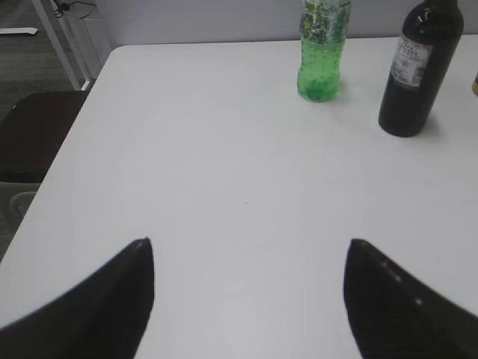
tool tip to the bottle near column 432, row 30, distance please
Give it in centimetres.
36.7
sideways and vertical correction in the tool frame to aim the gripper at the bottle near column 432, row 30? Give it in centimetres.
right: 19.2, up: 7.3
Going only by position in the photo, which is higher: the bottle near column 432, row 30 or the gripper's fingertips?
the bottle near column 432, row 30
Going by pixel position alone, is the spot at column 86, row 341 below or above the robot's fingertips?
below
